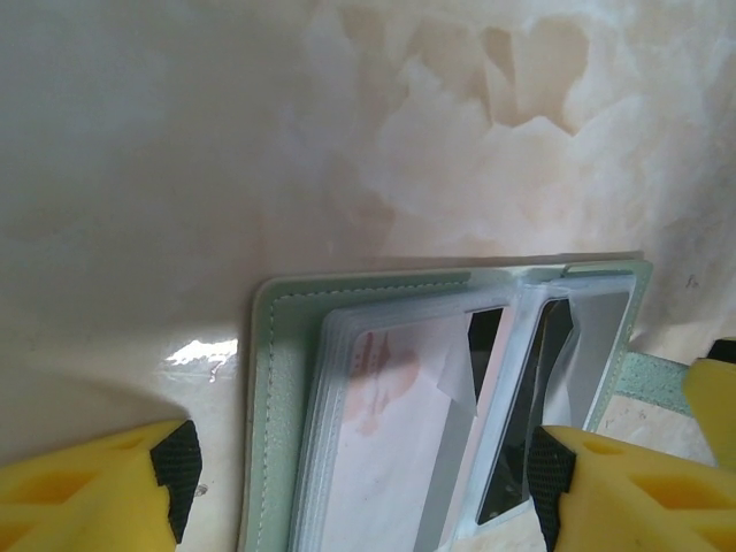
### Say which is nearer to the lens: point (406, 328) or the dark card near (506, 454).
point (406, 328)

### Assess if point (702, 277) is at a larger distance from the camera than point (260, 288).
yep

### I'd like the distance from the camera to point (562, 238). (in meters) Digits only.
0.142

### Which has the lower depth value, point (452, 48) or point (60, 243)?
point (60, 243)

### How far is point (251, 138) from where the picture was taken, in meters? Digits only.
0.080

